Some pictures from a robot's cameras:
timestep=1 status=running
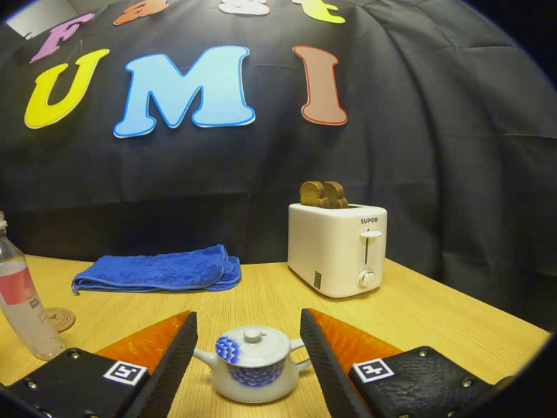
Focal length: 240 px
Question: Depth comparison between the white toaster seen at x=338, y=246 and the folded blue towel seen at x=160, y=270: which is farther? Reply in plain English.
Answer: The folded blue towel is deeper.

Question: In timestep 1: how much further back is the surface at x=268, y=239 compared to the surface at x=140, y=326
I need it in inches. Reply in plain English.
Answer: Looks like 12.2 inches.

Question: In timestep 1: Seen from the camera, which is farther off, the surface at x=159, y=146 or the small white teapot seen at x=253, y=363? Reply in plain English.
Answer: The surface at x=159, y=146 is farther.

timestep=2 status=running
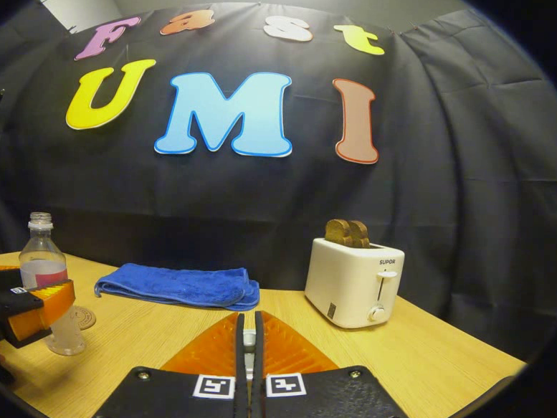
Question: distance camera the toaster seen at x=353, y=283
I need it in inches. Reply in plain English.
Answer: That's 13.5 inches.

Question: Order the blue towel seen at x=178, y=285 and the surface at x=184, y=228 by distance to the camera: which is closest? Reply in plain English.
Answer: That would be the blue towel seen at x=178, y=285.

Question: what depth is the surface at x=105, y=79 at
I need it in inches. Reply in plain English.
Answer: About 18.8 inches.

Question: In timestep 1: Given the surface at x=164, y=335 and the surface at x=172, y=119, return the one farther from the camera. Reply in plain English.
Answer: The surface at x=172, y=119 is more distant.

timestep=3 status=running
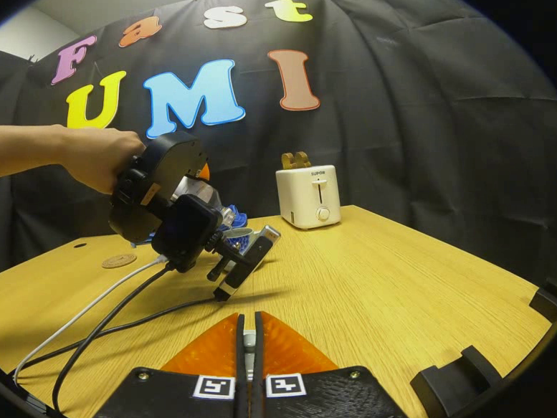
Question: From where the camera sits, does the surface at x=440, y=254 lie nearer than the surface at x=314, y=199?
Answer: Yes.

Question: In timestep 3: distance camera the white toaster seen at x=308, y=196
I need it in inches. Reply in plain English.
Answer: About 21.0 inches from the camera.

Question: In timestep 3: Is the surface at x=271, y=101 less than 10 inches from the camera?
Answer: No.

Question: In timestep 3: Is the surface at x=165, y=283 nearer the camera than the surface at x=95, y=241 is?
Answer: Yes.

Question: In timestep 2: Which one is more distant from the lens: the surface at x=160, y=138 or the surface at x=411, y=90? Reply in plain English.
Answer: The farther one is the surface at x=411, y=90.

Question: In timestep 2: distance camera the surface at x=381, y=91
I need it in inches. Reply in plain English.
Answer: Its depth is about 25.4 inches.

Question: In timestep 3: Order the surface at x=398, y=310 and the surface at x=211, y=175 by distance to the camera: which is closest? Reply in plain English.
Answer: The surface at x=398, y=310 is closer.

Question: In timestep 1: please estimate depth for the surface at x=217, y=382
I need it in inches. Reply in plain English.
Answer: About 5.1 inches.

